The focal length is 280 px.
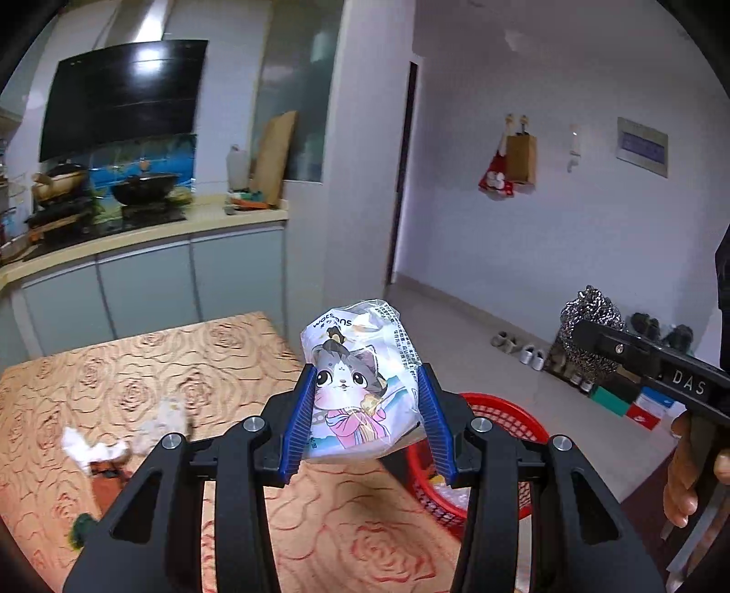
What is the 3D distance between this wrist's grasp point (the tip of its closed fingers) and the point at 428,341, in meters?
1.671

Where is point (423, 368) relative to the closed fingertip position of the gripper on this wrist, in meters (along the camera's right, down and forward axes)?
(0.025, -0.007, -0.016)

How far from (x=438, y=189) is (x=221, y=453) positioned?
2.293 metres

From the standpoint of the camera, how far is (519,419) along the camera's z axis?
0.341m

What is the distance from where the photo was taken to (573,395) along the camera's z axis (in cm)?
127.7

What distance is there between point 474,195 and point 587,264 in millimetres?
944

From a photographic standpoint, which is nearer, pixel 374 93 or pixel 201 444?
pixel 201 444

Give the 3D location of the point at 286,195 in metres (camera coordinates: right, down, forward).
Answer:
(-0.302, -0.418, 1.007)

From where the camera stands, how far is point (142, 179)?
0.682 meters

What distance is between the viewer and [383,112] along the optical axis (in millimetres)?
810

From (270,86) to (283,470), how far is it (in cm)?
151.2

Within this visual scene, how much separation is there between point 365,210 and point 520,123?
1442 millimetres

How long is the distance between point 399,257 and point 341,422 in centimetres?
251.0

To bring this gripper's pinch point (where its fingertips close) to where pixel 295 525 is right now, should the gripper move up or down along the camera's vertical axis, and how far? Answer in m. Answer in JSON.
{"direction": "down", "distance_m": 0.163}

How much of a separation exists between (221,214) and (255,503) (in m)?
1.094

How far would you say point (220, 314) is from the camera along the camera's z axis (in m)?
1.002

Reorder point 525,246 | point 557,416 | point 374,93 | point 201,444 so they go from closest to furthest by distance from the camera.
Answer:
1. point 201,444
2. point 374,93
3. point 557,416
4. point 525,246

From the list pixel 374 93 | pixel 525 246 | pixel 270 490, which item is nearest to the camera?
pixel 270 490

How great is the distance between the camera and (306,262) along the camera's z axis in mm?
1003

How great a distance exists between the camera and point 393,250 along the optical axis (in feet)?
8.052

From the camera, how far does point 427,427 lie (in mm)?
95

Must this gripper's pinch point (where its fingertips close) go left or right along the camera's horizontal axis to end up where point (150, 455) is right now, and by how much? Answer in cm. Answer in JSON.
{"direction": "left", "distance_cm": 6.1}

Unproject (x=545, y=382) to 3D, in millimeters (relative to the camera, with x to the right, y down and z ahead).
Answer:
(1092, 478, 1397)

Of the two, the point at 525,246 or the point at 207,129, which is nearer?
the point at 207,129

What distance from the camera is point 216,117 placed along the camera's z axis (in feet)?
3.498

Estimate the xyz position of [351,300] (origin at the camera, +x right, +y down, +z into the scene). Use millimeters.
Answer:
(-48, -11, 1083)
